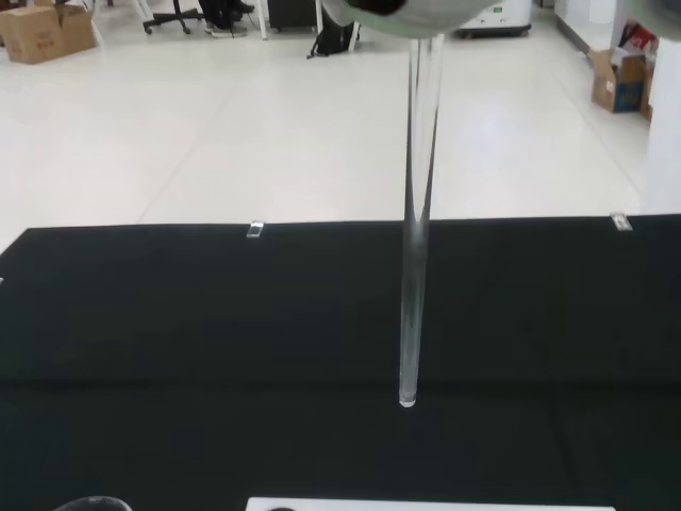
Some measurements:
Input: Give me the range from the camera to pixel 16,108. Report lengths in feet.
Output: 12.4 feet
Input: which one closer to camera, pixel 184,58 or pixel 620,479?
Output: Pixel 620,479
Input: I need the actual distance from pixel 184,58 to pixel 208,211, not the on-screen one. Report lengths in feet.
Output: 8.1 feet
Input: Which is more close to camera, pixel 185,313 or pixel 208,211?
Output: Pixel 185,313
Input: Does pixel 153,124 appear deeper in the image than pixel 366,160?
Output: Yes
